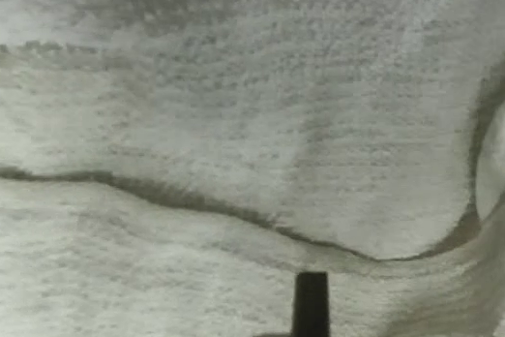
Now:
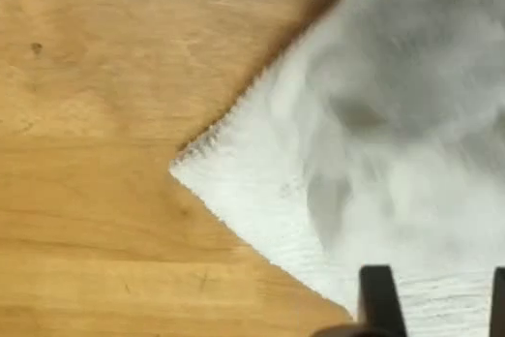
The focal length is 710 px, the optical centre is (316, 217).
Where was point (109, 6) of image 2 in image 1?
out of view
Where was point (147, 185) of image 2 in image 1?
out of view
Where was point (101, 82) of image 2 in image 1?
out of view
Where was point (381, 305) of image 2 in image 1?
on the gripper
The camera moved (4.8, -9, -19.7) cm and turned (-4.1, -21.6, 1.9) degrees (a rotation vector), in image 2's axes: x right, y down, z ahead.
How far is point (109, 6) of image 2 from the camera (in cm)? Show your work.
Match in image 1: out of view, so can't triangulate
Estimated depth ~ 30.1 cm
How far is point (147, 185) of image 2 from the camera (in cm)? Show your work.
Match in image 1: out of view, so can't triangulate
Estimated depth ~ 35.6 cm
